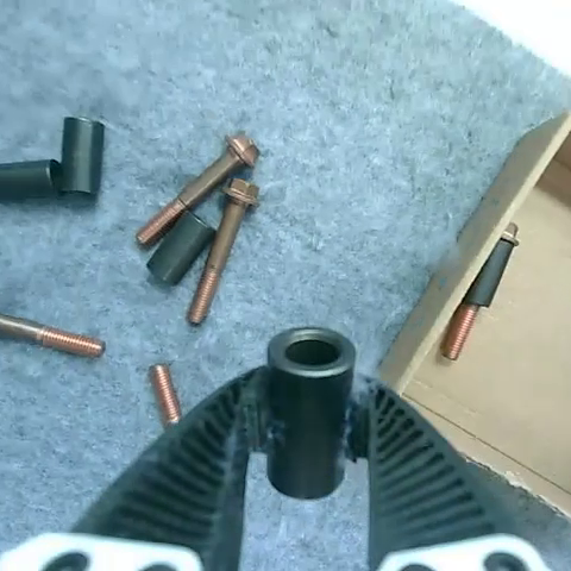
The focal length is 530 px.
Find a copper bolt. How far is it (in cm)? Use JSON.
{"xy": [240, 154], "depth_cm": 25.6}
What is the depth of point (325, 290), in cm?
27.9
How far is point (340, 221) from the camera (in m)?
0.277
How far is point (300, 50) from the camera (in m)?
0.270
